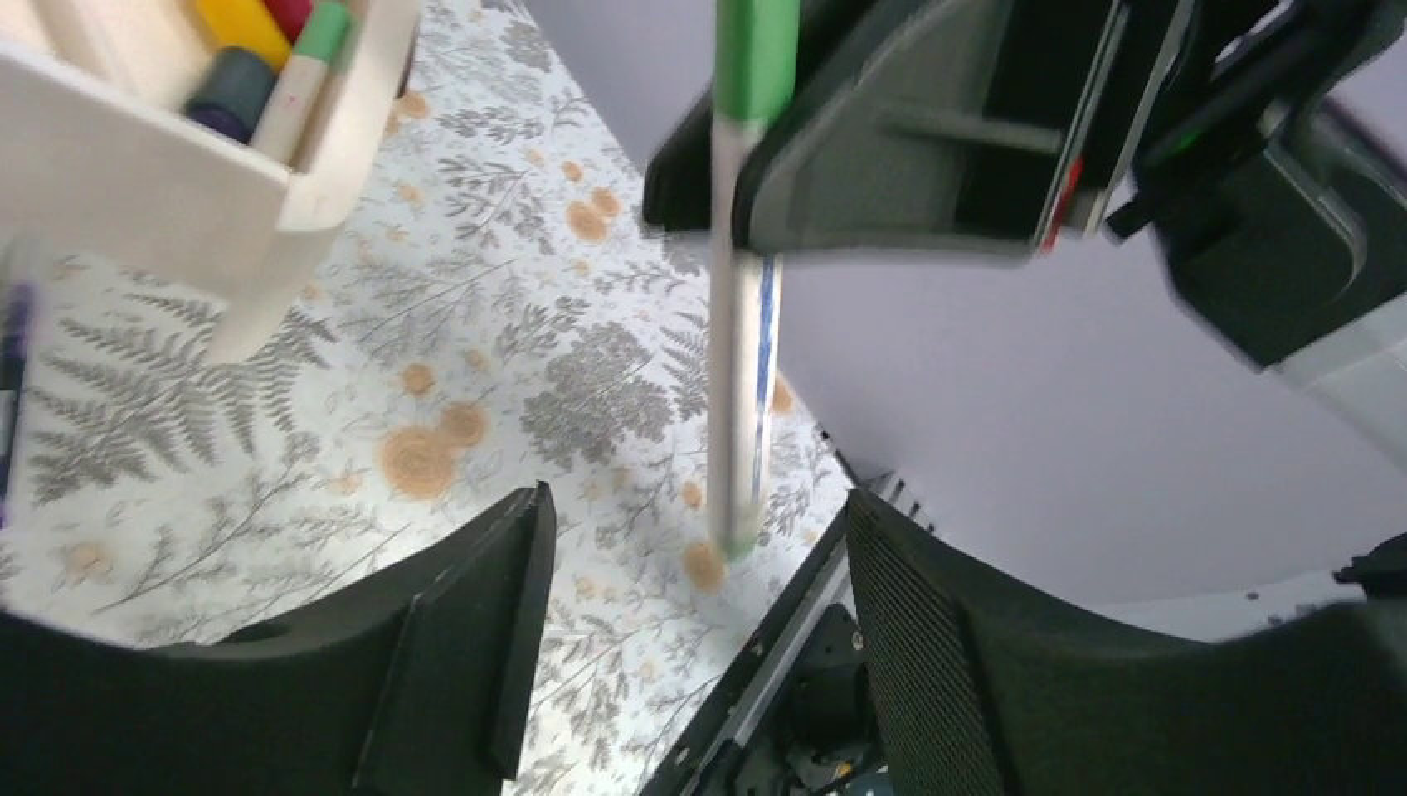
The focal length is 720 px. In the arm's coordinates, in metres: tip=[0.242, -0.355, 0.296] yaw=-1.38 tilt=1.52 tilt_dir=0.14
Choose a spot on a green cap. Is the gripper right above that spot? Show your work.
Green cap: at (324, 37)
Spot straight below the gripper: (296, 721)
Offset right in the image ~ -0.106 m (measured parallel to the ground, though from here the point appears right of the landing spot)
Offset up in the image ~ 0.191 m
Image right, in the arm's axes = (cos(yaw), sin(yaw)) = (cos(-1.38), sin(-1.38)) = (0.190, -0.982)
Image up, in the arm's axes = (-sin(yaw), cos(yaw)) = (0.982, 0.190)
Move = offset right * image right + offset up * image up = -0.106 * (0.190, -0.982) + 0.191 * (0.982, 0.190) = (0.167, 0.140) m
Goal = tip + move = (0.242, -0.355) + (0.167, 0.140) = (0.409, -0.215) m
Length of the move = sqrt(0.167**2 + 0.140**2) = 0.218 m
Lined up (within 0.02 m)? 0.218 >= 0.02, so no
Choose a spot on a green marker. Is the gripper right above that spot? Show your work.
Green marker: at (749, 307)
Spot straight below the gripper: (296, 721)
Offset right in the image ~ -0.023 m (measured parallel to the ground, though from here the point appears right of the landing spot)
Offset up in the image ~ 0.011 m
Image right, in the arm's axes = (cos(yaw), sin(yaw)) = (cos(-1.38), sin(-1.38)) = (0.190, -0.982)
Image up, in the arm's axes = (-sin(yaw), cos(yaw)) = (0.982, 0.190)
Move = offset right * image right + offset up * image up = -0.023 * (0.190, -0.982) + 0.011 * (0.982, 0.190) = (0.006, 0.025) m
Goal = tip + move = (0.242, -0.355) + (0.006, 0.025) = (0.248, -0.330) m
Length of the move = sqrt(0.006**2 + 0.025**2) = 0.026 m
Lined up (within 0.02 m)? 0.026 >= 0.02, so no
